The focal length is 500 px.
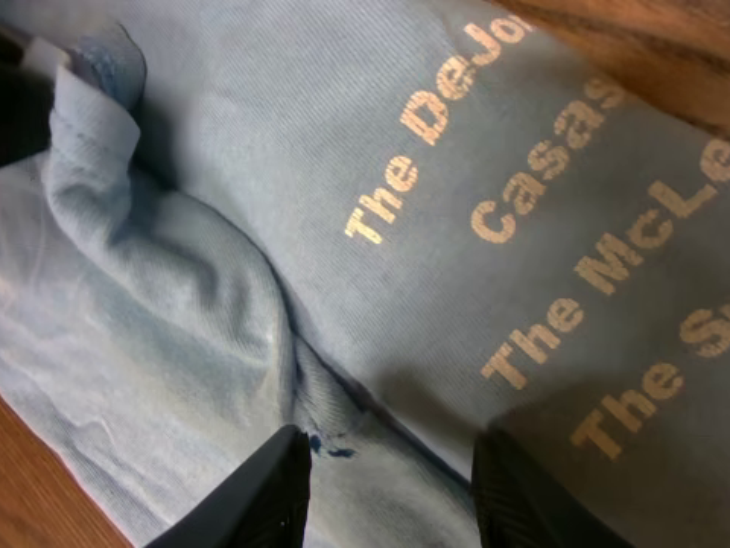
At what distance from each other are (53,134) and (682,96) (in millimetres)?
126

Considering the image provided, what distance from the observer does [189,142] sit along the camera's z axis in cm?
11.9

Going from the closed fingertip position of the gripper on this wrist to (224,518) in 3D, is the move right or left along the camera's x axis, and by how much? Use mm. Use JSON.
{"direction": "left", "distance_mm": 22}

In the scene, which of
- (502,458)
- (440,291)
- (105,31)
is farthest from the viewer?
(105,31)

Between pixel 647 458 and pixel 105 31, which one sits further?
pixel 105 31

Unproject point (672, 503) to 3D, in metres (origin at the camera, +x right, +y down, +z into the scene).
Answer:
(0.054, 0.040, 0.084)

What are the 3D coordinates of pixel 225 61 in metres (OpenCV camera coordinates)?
(-0.030, -0.046, 0.109)

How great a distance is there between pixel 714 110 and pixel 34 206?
185 millimetres

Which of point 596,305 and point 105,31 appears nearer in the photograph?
point 596,305

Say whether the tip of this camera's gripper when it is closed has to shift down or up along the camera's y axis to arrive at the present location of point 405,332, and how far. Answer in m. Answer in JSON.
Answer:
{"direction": "up", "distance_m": 0.022}

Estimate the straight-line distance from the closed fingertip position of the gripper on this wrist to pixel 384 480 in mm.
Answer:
15

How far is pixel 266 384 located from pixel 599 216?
0.258 feet

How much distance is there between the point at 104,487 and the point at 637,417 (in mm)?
165

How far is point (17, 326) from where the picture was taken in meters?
0.18

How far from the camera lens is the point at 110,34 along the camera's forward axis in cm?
12.4

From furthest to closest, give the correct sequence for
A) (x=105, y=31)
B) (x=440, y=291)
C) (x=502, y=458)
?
1. (x=105, y=31)
2. (x=440, y=291)
3. (x=502, y=458)

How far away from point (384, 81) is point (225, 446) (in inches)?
3.83

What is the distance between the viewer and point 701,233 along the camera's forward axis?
0.244ft

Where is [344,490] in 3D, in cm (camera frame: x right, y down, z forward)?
(-0.4, 4.8, 11.0)

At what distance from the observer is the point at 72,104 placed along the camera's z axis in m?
0.10

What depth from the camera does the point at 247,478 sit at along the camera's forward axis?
0.07 m

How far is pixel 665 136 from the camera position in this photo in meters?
0.07

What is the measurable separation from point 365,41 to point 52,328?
0.15 meters

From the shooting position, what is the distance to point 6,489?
0.21 meters

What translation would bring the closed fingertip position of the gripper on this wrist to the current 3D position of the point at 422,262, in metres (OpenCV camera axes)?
(0.007, -0.037, 0.001)

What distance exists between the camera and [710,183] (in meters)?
0.07
